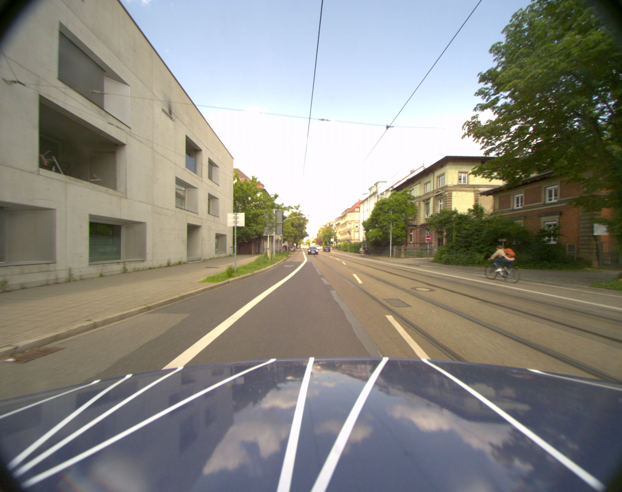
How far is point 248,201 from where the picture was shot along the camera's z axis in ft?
108

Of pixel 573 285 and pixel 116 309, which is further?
pixel 573 285

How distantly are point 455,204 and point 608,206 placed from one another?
20611mm

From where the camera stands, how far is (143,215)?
1211 centimetres

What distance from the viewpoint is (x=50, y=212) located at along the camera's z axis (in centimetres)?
766

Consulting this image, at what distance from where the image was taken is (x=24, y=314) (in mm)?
5068

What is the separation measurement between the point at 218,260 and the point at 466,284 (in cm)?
1946

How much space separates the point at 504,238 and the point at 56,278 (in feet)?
81.9

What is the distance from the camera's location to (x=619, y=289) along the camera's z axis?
27.6 feet

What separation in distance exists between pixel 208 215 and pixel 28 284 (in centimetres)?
1380

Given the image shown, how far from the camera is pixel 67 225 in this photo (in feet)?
27.0

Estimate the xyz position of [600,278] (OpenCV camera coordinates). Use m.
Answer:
(15.61, 1.63, 11.85)

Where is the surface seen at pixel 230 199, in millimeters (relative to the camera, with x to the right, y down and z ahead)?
(-9780, -5886, 26227)

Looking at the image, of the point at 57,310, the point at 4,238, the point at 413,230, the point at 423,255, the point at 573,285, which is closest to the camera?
the point at 57,310

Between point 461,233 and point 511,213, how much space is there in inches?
270

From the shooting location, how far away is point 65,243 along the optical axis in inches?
321

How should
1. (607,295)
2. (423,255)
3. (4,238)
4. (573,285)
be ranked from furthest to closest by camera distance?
(423,255), (573,285), (607,295), (4,238)

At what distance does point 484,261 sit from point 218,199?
2470 cm

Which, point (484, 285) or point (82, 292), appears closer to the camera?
point (82, 292)

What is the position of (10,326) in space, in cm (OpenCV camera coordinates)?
(-612, 157, 442)

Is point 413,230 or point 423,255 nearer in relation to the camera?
point 423,255

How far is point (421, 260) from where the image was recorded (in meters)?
26.1

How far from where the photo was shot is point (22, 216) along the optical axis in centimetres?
715
